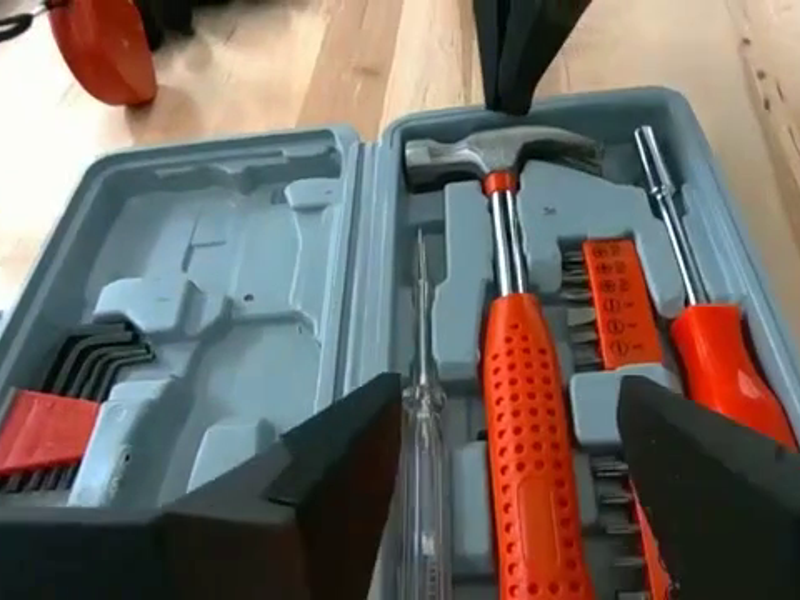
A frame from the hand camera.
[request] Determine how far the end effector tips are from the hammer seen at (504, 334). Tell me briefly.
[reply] The gap between the jaw tips and the hammer seen at (504, 334) is about 0.055 meters.
